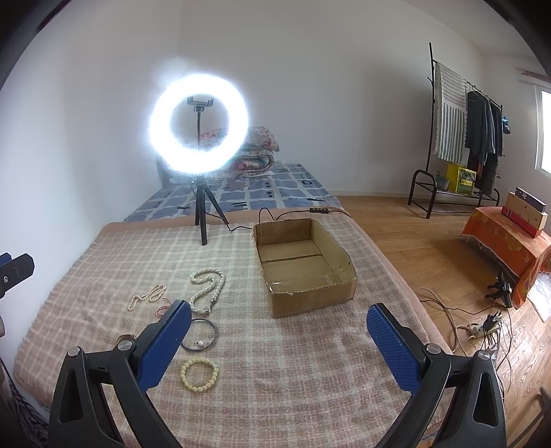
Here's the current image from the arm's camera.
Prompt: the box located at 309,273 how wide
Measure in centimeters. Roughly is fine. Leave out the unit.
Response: 19

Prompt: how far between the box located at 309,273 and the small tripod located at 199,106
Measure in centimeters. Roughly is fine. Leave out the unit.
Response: 50

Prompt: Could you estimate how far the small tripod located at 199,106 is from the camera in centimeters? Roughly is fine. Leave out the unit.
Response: 44

